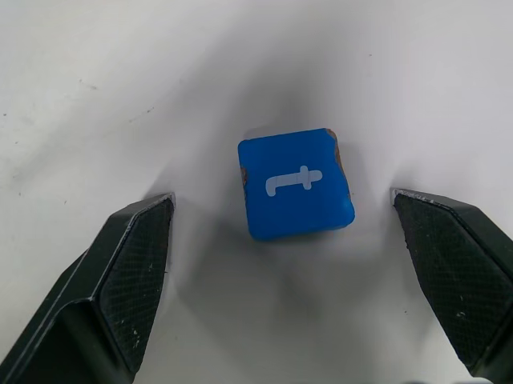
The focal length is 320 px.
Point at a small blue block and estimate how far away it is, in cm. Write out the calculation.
Position in the image: (296, 188)
Endpoints: (244, 191), (345, 176)
Apparent span = sqrt((345 - 244)^2 + (191 - 176)^2) = 102 px
True span ≈ 3.0 cm
Depth = focal length * true span / apparent span = 320 * 3.0 / 102 = 9.4 cm
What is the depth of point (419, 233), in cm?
8.6
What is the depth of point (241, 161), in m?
0.096
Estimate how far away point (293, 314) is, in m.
0.096
